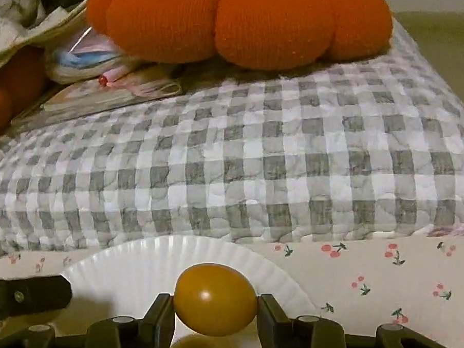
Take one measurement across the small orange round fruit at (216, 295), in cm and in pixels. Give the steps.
Actual span ≈ 2.7 cm
Endpoints: (211, 337), (221, 264)
Span in the image = √((221 − 211)² + (337 − 264)²) = 74 px
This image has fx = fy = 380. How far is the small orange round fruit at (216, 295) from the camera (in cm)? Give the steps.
Depth = focal length × actual span ÷ span in the image = 380 × 2.7 ÷ 74 = 13.9 cm
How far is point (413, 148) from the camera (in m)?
0.241
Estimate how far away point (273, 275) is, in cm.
20.1
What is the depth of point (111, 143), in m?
0.339
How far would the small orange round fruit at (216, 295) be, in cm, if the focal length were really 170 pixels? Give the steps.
Depth = focal length × actual span ÷ span in the image = 170 × 2.7 ÷ 74 = 6.2 cm
